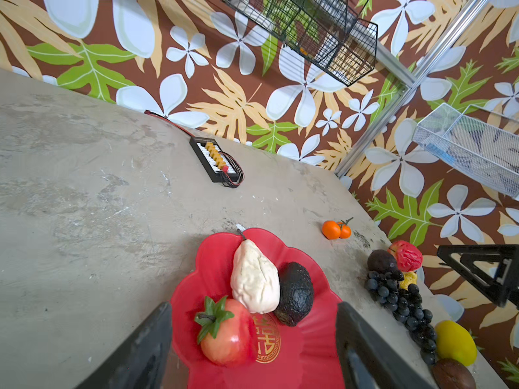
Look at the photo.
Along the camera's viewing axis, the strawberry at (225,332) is 22 cm out.
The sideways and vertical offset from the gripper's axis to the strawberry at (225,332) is 3 cm to the left and 13 cm down.
